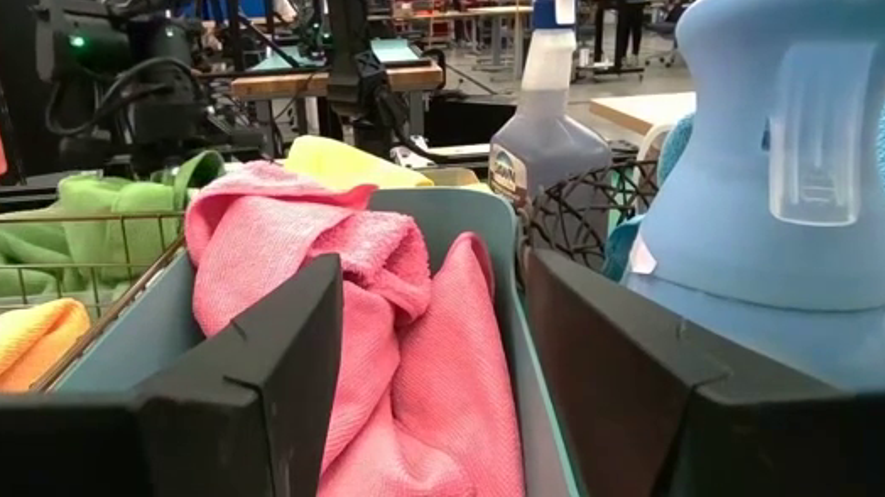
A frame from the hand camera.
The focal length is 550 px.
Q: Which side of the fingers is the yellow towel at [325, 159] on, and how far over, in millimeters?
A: left by 61 mm
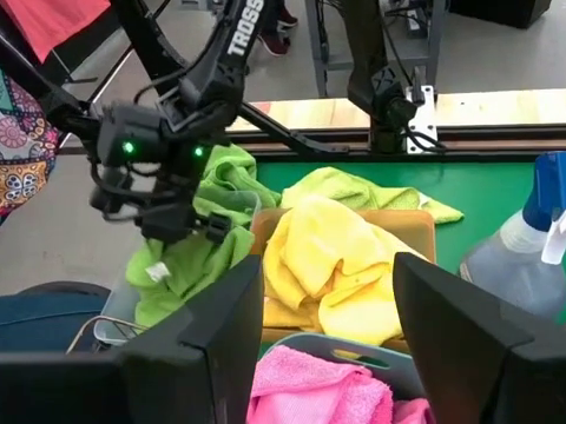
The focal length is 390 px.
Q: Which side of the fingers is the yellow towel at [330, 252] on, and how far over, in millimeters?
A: right by 40 mm
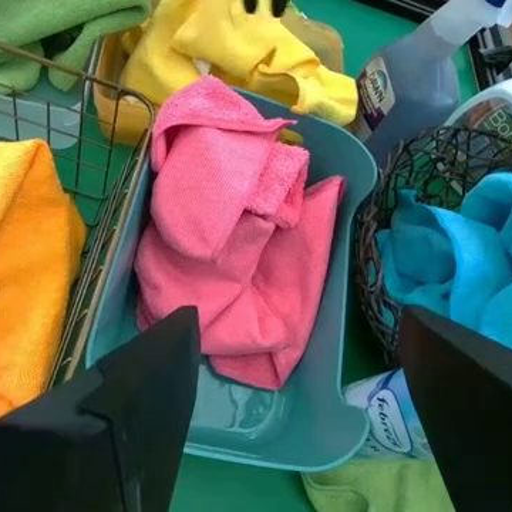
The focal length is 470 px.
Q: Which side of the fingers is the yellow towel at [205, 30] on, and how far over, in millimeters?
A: left by 57 mm
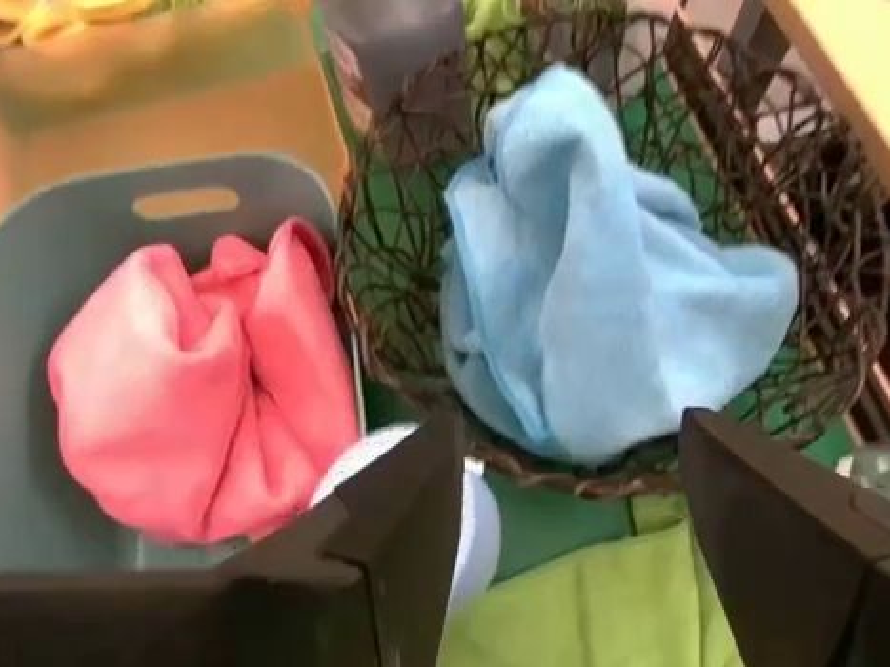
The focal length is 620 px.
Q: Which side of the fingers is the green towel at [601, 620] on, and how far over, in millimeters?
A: right by 45 mm
